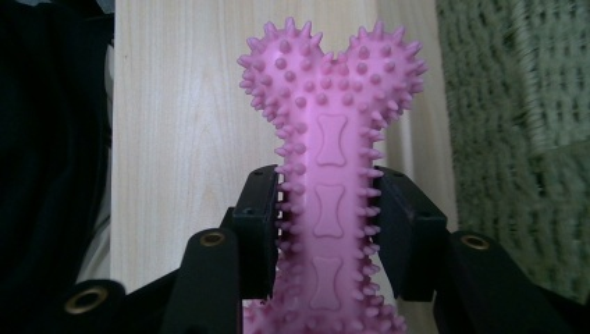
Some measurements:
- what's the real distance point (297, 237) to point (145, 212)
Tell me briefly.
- In the real scene, point (297, 237) and point (145, 212) are separated by 0.166 m, point to point.
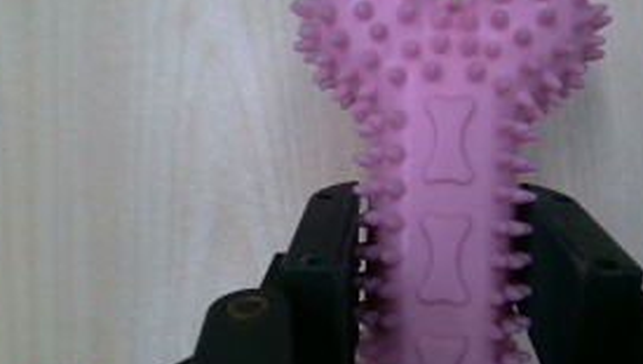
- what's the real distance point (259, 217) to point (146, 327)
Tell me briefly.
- In the real scene, point (259, 217) and point (146, 327) are separated by 0.040 m, point to point.
